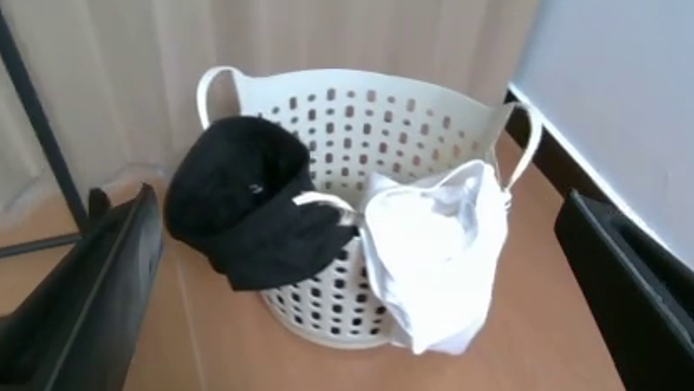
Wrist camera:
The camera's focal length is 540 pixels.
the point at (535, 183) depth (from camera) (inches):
50.1
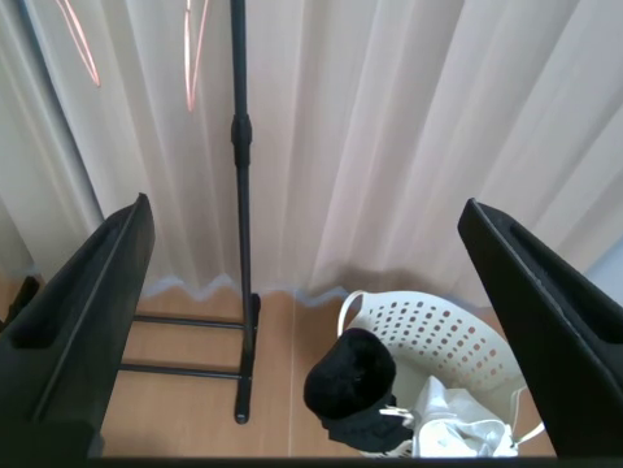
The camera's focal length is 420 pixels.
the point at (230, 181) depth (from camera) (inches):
43.1
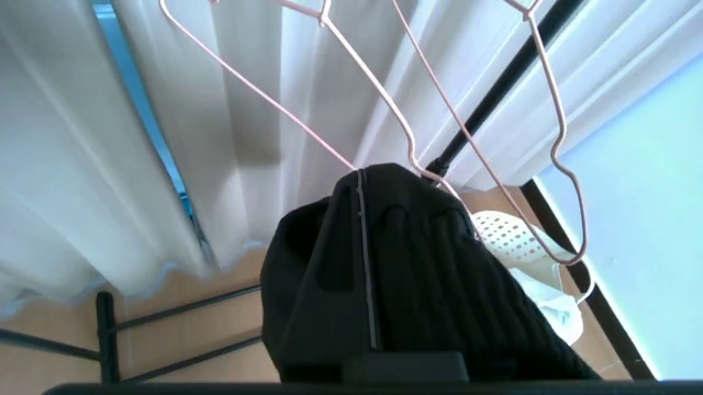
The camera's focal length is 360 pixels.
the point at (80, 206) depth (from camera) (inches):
28.5
